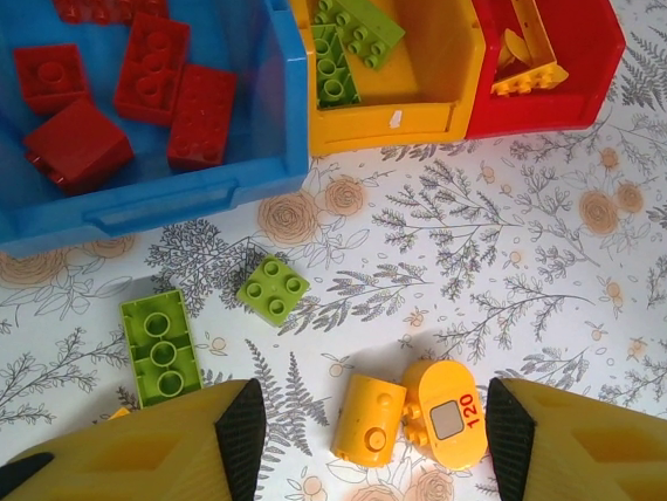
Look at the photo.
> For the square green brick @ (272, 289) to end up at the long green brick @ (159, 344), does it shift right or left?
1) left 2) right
1
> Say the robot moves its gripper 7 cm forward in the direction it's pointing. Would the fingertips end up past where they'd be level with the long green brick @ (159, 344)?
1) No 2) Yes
1
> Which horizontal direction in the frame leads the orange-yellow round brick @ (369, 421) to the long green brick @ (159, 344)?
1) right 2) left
2
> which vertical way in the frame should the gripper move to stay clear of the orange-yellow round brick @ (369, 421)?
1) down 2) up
2
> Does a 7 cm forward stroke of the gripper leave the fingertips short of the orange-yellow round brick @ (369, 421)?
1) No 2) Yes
2
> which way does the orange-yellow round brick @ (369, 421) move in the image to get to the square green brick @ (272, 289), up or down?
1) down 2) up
2
